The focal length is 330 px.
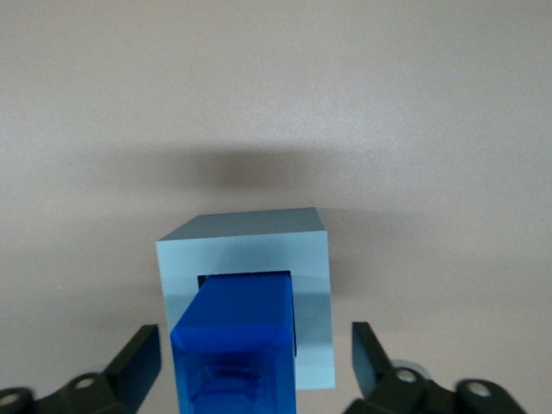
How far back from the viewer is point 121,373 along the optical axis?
0.106 meters

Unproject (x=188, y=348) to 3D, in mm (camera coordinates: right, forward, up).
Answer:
(-33, 121, -51)

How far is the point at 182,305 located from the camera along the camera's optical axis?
0.586 ft

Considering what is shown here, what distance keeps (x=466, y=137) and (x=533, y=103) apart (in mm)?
53

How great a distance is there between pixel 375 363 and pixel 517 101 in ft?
0.760

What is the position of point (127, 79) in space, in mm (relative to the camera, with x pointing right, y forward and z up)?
(-112, 241, 94)

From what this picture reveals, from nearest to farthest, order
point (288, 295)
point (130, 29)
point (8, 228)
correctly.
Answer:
point (288, 295) < point (130, 29) < point (8, 228)

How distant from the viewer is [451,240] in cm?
25.2

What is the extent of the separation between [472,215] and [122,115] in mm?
272

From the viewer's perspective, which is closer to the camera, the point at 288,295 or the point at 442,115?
the point at 288,295

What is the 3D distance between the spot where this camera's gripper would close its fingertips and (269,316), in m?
0.026

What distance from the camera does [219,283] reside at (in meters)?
0.167

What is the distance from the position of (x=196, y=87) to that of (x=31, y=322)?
23.0cm

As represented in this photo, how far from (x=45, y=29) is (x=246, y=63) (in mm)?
147

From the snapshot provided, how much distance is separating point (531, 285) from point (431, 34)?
0.672ft

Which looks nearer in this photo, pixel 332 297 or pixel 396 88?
pixel 396 88

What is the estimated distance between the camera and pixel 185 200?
252 mm

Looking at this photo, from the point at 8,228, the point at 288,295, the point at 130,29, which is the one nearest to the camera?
the point at 288,295

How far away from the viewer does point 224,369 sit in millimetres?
120

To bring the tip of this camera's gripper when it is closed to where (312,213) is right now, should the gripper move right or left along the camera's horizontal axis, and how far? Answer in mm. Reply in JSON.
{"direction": "right", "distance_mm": 32}

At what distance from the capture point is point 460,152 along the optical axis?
0.243 metres

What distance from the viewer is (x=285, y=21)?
9.22 inches

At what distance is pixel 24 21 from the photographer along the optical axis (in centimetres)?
23.7

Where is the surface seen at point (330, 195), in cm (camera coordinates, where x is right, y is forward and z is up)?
(3.8, 24.9, 0.9)

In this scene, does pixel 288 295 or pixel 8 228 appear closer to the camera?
pixel 288 295

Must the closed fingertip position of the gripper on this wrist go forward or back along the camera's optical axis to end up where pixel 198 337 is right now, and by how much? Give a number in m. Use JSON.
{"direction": "back", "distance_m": 0.033}

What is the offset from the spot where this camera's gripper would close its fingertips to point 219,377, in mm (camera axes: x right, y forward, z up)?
(-12, -36, -8)
